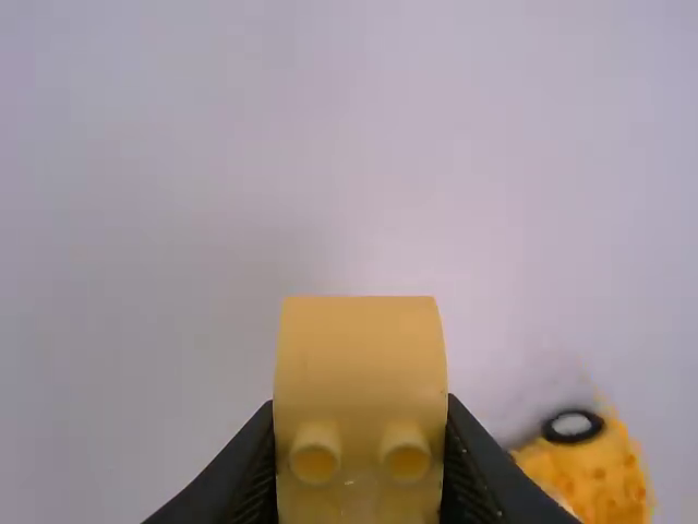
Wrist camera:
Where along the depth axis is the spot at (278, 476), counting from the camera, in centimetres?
8.1 centimetres.

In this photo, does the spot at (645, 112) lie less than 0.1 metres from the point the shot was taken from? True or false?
False.

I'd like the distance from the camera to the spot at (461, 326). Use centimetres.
21.5 centimetres.

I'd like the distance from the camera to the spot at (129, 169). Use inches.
7.7 inches.

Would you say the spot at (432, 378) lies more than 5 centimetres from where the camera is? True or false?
True.

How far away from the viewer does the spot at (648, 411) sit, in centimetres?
22.6 centimetres.

